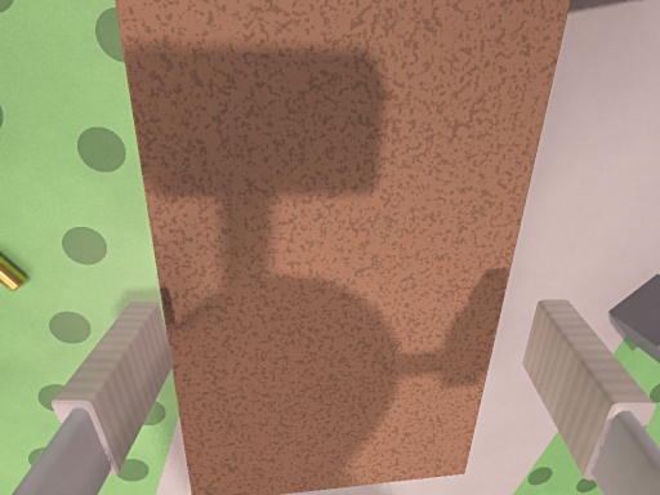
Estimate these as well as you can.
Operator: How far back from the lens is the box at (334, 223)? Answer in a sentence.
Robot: Looking through the camera, the box at (334, 223) is about 12.6 cm away.
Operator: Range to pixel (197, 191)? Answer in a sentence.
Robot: The depth of pixel (197, 191) is 11.7 cm.
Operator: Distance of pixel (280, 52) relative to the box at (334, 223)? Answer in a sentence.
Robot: The direct distance between the box at (334, 223) and pixel (280, 52) works out to 4.9 cm.
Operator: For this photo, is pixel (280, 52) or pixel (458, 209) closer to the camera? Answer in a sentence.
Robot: The nearer to the camera, of pixel (280, 52) and pixel (458, 209), is pixel (280, 52).
